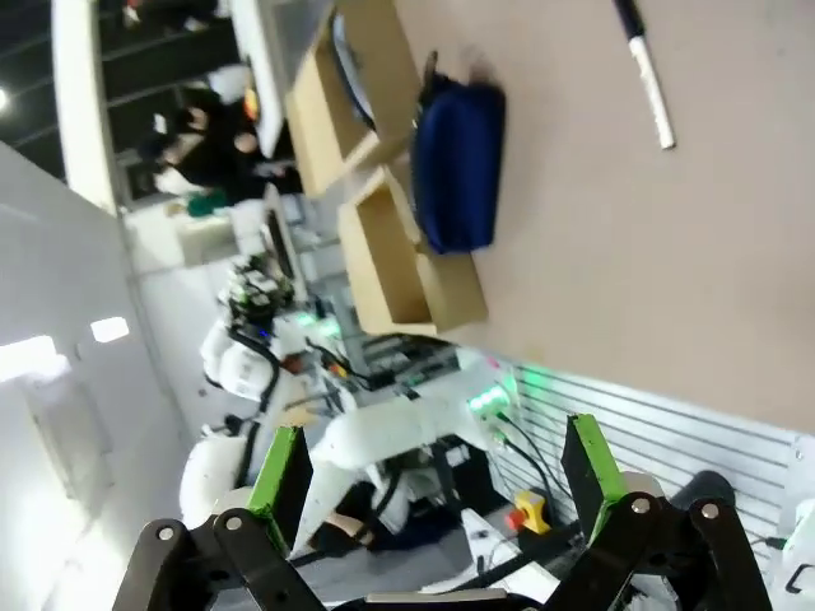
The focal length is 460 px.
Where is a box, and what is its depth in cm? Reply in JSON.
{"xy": [409, 289], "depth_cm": 81.0}
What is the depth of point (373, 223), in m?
0.790
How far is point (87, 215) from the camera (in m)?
3.855
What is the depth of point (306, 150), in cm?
88.6
